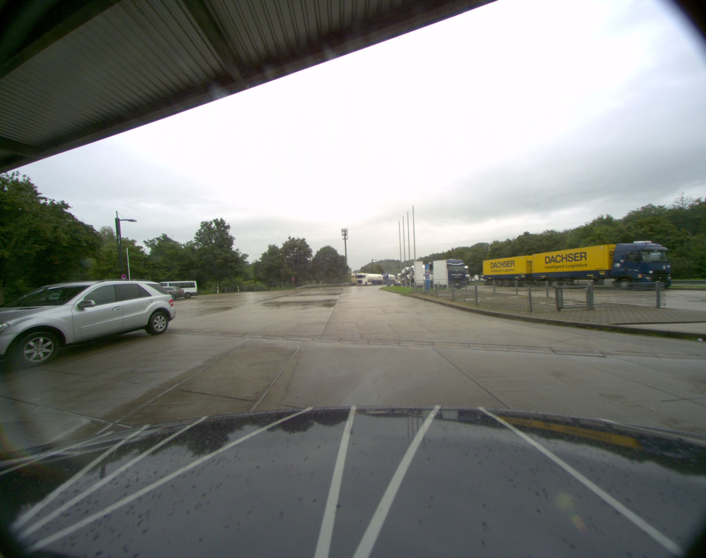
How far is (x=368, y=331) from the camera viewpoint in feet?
25.8

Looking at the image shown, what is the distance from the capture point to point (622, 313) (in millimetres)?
8486

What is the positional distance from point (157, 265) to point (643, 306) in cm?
4914

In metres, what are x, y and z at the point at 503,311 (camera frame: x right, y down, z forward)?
(6.06, 1.19, 10.06)

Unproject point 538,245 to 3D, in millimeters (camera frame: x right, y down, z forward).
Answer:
(35330, -6875, 47681)

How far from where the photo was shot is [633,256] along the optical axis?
20268 millimetres

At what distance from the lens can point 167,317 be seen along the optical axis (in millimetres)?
8164

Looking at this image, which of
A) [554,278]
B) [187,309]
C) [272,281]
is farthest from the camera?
[272,281]

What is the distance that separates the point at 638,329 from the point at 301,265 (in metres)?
55.4

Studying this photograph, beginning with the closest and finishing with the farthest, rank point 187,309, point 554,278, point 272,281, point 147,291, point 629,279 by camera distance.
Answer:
point 147,291, point 187,309, point 629,279, point 554,278, point 272,281

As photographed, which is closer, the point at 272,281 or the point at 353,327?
the point at 353,327

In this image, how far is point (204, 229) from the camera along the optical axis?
1695 inches

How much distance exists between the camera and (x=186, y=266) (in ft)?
137

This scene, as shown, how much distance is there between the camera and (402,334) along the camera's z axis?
23.9 feet

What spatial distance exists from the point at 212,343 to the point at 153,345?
1644mm

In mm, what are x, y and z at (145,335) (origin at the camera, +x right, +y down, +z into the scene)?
(-6311, 1613, 7506)

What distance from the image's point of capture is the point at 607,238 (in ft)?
120

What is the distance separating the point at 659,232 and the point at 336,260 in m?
56.1

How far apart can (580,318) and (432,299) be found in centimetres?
858

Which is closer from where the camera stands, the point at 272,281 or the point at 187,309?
the point at 187,309

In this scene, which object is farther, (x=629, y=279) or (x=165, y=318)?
(x=629, y=279)

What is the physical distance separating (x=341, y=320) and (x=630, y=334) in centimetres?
837

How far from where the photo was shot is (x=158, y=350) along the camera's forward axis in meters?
6.50
